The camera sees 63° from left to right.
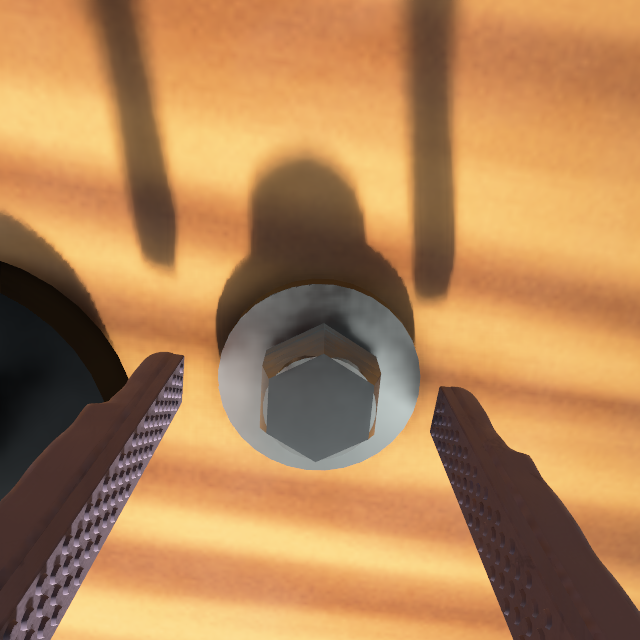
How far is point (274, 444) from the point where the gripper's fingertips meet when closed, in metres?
0.029

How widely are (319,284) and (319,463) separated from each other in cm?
6.5

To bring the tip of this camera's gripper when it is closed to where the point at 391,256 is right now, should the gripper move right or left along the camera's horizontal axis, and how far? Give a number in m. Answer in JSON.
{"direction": "right", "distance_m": 0.027}

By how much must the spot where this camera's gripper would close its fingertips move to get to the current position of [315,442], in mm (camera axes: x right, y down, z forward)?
(2, 14, -6)

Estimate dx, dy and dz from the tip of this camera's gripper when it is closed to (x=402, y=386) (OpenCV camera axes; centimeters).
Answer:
(3.1, -0.1, 1.1)

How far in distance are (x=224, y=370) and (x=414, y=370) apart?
6.3cm

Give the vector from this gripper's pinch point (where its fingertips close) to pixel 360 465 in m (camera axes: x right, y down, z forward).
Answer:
(0.018, 0.031, 0.029)

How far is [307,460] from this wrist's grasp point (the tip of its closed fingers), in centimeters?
3.2

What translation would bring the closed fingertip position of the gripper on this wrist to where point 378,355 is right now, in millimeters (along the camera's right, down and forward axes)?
(23, -12, 7)

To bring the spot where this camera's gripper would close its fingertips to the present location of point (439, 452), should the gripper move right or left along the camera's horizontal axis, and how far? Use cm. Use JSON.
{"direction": "right", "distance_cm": 3.9}

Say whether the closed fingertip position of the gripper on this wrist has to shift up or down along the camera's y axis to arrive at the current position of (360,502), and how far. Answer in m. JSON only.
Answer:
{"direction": "down", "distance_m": 0.046}

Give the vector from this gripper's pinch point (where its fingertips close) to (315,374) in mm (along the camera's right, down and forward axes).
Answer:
(2, -7, -12)

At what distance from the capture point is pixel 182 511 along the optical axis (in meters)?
0.201

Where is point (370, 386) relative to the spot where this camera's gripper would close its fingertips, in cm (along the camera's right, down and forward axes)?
(1.8, -0.4, -1.1)

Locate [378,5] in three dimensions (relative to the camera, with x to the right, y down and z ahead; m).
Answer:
(0.017, -0.090, 0.151)

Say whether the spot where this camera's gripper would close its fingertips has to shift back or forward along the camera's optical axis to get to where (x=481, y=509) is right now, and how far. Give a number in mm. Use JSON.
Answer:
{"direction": "back", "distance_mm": 48}

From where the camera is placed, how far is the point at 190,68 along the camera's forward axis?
15.5 centimetres

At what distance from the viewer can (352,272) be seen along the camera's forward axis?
6.84 inches

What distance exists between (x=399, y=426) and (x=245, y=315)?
65 millimetres

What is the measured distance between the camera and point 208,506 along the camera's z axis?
0.657 feet
